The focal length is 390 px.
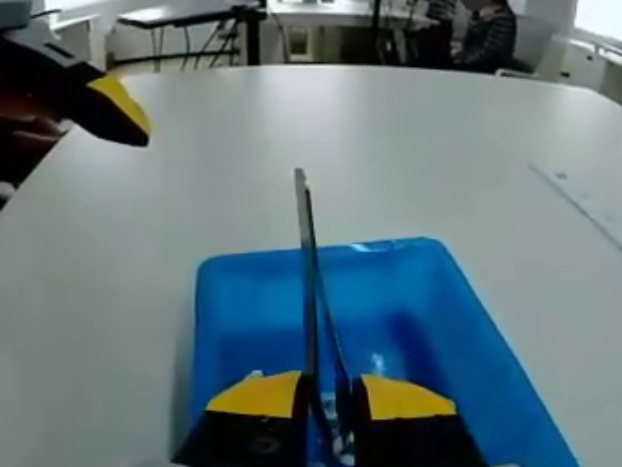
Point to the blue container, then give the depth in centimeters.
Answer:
[433,307], 19.2 centimeters

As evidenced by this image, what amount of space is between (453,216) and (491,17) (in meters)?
2.04

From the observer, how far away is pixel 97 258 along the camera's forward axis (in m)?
0.25

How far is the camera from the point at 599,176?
378 millimetres

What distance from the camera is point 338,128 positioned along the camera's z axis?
1.467 ft

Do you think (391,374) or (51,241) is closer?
(391,374)

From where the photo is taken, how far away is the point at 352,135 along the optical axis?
43.3cm

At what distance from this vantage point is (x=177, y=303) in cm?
22.3

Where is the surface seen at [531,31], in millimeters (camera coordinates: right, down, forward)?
(1261, -1142, 1724)

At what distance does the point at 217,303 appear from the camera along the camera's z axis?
0.18 meters

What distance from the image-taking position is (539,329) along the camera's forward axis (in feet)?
0.67

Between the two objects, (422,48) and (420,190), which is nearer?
(420,190)

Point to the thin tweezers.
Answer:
[311,290]

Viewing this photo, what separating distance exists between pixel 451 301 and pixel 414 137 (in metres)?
0.30

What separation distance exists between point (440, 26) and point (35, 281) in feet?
8.28

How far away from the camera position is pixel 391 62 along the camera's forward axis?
7.313 feet

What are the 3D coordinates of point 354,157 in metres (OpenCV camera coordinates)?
(0.044, -0.077, 0.385)

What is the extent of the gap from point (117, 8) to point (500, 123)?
480.0 cm

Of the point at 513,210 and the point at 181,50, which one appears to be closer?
the point at 513,210
